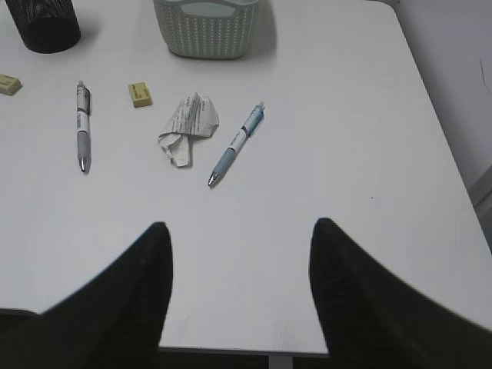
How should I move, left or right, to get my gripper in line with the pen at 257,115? right
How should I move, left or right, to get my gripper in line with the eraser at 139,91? left
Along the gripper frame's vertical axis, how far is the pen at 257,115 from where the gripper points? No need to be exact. The up/down offset of the pen at 257,115 from the tool axis, in the tool frame, is 6 centimetres down.
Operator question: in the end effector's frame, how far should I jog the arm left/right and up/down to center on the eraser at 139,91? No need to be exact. Move 12 centimetres to the left and 3 centimetres down.
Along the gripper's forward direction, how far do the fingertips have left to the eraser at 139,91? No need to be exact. The eraser at 139,91: 37 centimetres.
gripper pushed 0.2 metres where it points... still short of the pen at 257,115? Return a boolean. true
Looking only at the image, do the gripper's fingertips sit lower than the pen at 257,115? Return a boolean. True.
